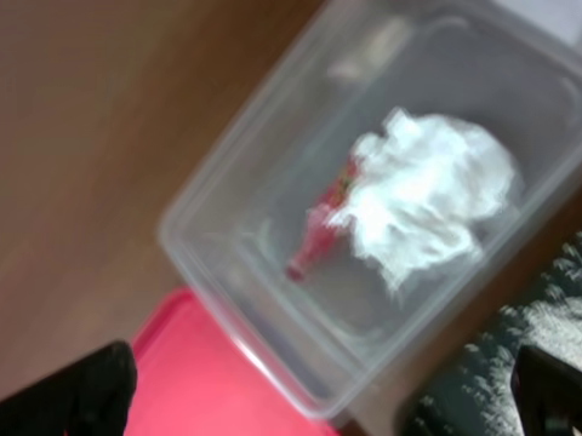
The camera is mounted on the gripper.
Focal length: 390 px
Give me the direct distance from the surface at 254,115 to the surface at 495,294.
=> 9.0 inches
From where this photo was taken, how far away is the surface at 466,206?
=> 11.0 inches
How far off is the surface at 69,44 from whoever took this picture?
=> 21.6 inches
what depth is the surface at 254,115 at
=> 11.2 inches
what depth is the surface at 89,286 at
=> 18.5 inches
